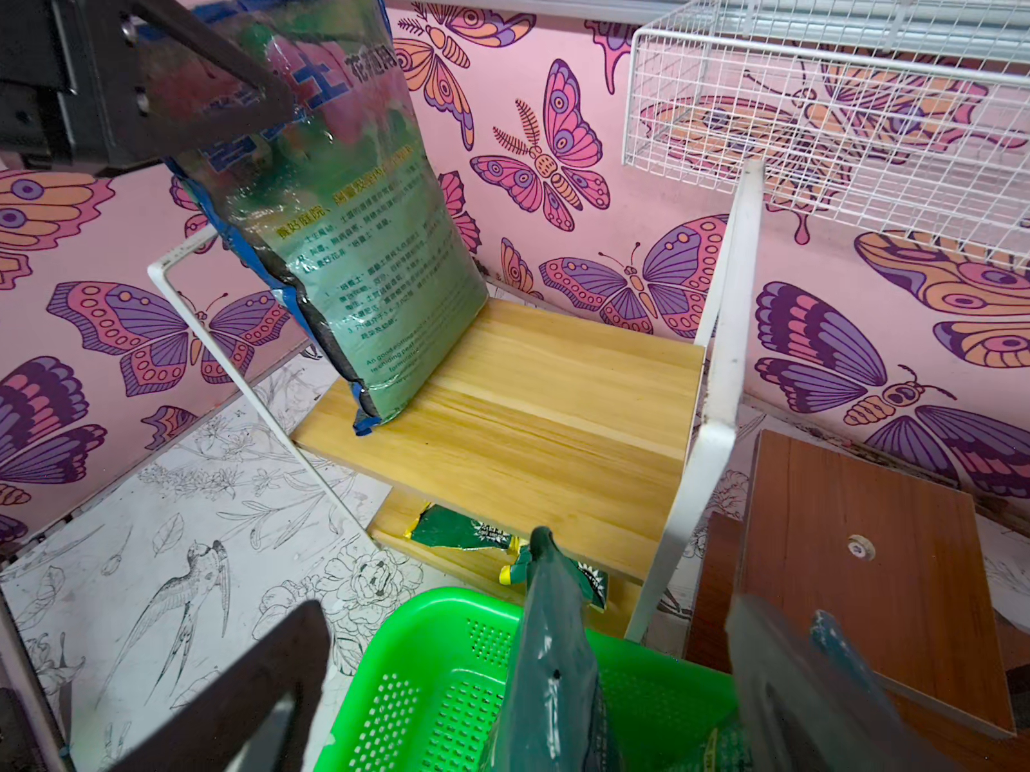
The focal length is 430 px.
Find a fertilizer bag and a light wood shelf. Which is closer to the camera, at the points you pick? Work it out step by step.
Fertilizer bag: at (358, 268), depth ~ 27.3 cm
Light wood shelf: at (524, 415), depth ~ 34.1 cm
Depths: 27.3 < 34.1
Answer: fertilizer bag
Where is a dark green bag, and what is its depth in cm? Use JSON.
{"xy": [550, 669], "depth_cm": 15.3}
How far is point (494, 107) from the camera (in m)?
0.609
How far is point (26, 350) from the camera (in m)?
0.497
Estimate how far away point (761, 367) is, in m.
0.591
